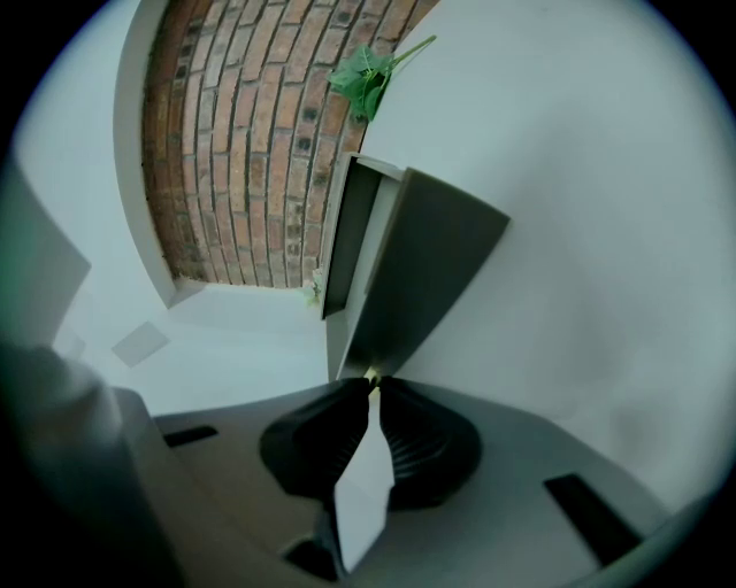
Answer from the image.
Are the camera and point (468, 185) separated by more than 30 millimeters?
yes
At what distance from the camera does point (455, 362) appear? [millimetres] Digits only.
78
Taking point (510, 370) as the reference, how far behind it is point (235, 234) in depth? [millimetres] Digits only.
420
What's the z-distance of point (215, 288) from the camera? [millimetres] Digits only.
564
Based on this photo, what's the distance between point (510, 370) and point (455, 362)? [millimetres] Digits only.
29
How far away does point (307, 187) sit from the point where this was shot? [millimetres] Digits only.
430
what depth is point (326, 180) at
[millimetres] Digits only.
427
